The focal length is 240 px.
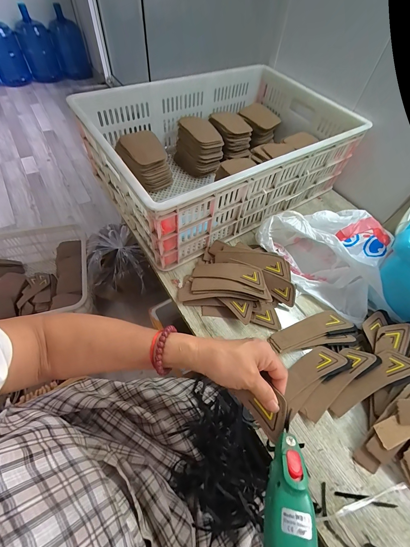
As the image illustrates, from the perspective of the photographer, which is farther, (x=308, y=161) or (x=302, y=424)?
(x=308, y=161)

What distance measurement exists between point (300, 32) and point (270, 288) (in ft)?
2.688

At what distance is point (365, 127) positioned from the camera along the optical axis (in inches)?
23.18

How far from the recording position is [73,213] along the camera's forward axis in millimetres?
1448

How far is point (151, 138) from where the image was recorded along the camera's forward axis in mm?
700

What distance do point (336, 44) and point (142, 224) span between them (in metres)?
0.901

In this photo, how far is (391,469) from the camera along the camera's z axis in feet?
1.182

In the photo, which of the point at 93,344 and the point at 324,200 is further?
the point at 324,200

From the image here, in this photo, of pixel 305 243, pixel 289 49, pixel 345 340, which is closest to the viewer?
pixel 345 340

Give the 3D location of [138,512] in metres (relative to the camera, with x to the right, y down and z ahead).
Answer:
(-0.072, 0.259, 0.258)

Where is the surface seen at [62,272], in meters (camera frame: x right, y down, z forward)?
(-0.614, -0.001, 1.041)

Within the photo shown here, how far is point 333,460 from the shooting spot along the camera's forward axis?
1.195 ft

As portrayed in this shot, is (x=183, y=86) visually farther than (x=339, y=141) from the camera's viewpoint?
Yes

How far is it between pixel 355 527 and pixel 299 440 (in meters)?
0.114

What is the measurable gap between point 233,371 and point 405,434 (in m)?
0.318

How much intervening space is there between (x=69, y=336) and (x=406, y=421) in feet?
1.604

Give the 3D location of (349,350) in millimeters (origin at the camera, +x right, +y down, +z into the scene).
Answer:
(264, 141, 438)

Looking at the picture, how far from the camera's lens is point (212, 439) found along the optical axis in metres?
0.373

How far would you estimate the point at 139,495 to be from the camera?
0.943 ft

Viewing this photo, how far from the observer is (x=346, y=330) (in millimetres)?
461

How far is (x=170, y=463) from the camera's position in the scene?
0.365 m

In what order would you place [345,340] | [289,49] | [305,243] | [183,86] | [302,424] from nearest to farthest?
1. [302,424]
2. [345,340]
3. [305,243]
4. [183,86]
5. [289,49]

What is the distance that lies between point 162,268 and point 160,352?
0.271m
